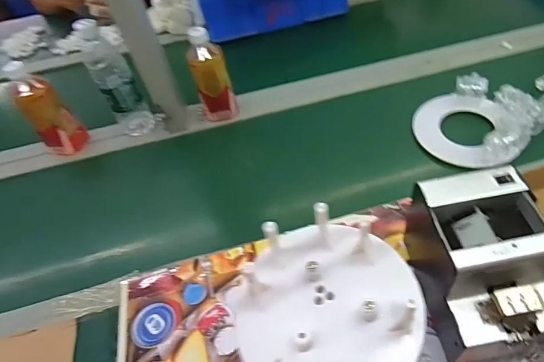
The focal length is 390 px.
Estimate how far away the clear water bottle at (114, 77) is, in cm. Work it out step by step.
Edge pixels: (80, 19), (146, 133)
True span ≈ 24.9 cm
Span in the image = √((146 - 80)² + (133 - 19)²) = 132 px
Depth = focal length · true span / span in the image = 390 · 24.9 / 132 = 73.6 cm
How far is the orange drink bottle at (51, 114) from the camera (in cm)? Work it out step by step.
Edge pixels: (7, 63), (79, 152)
True span ≈ 21.5 cm
Span in the image = √((79 - 7)² + (152 - 63)²) = 114 px
Depth = focal length · true span / span in the image = 390 · 21.5 / 114 = 73.6 cm
